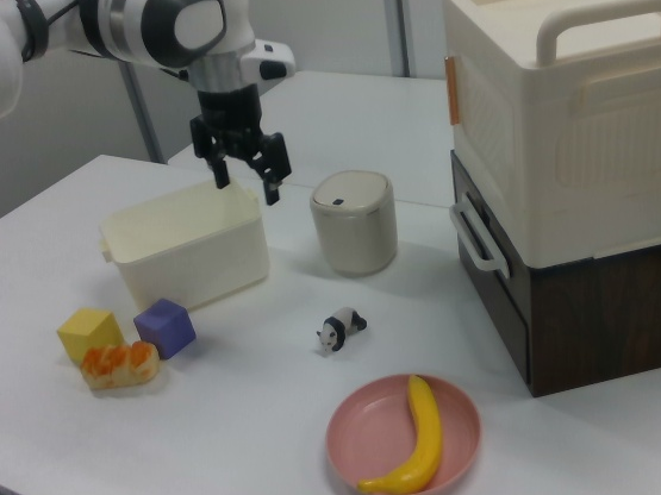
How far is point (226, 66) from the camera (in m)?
0.854
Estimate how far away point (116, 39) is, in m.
0.764
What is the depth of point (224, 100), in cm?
88.3
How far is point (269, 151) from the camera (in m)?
0.913
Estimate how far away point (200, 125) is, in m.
0.970
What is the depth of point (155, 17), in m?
0.736
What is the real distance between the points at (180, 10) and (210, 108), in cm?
16.8
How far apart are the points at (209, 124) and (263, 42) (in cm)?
12.4
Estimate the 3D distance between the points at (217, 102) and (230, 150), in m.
0.086
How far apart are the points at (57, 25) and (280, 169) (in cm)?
30.6
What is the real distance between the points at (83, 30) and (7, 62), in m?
0.201
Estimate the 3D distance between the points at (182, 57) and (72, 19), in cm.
12.7
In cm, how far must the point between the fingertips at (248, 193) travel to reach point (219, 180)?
4.6
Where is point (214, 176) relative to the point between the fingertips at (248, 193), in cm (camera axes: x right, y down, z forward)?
-4.7, -2.3, 0.3
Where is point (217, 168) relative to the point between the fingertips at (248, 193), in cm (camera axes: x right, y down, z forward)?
-4.3, -3.5, -0.2
